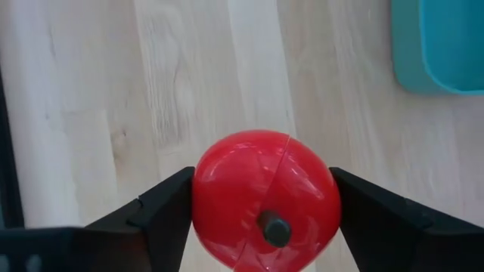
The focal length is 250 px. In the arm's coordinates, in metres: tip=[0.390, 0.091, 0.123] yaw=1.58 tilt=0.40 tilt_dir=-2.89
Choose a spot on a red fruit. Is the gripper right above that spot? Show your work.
Red fruit: at (264, 198)
Going straight down, the gripper lands at: (266, 181)
Error right in the picture ≈ 0.000 m
Error up in the picture ≈ -0.001 m
Picture right, in the arm's axes = (cos(yaw), sin(yaw)) = (cos(1.58), sin(1.58)) = (-0.009, 1.000)
Picture up, in the arm's axes = (-sin(yaw), cos(yaw)) = (-1.000, -0.009)
Move = error right · picture right + error up · picture up = 0.000 · (-0.009, 1.000) + (-0.001) · (-1.000, -0.009) = (0.001, 0.000) m
Target = tip + move = (0.390, 0.091) + (0.001, 0.000) = (0.391, 0.091) m
Length of the move = √(0.001² + 0.000²) = 0.001 m
Lined up (within 0.02 m)? 0.001 < 0.02, so yes
